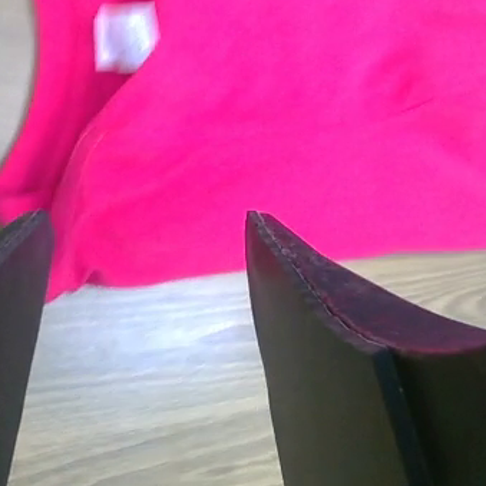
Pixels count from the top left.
Determine if the small white label sits right or left of the t-shirt seen at (x=353, y=53) in the picture. left
I'm curious, is the small white label narrower than 1 centimetre? Write 1 for yes and 0 for no. 0
